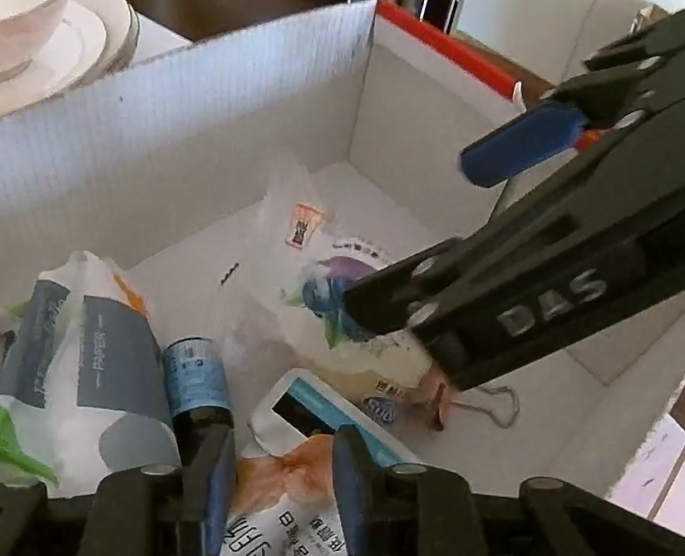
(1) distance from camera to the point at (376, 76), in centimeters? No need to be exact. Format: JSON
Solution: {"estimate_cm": 31}
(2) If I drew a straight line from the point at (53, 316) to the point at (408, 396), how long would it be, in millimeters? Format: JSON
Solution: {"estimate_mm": 135}
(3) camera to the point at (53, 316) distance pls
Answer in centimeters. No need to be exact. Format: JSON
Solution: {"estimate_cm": 20}
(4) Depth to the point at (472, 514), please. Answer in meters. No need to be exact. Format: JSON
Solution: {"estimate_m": 0.08}
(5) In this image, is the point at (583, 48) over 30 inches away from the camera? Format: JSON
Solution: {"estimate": true}
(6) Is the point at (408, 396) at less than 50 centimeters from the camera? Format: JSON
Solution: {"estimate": true}
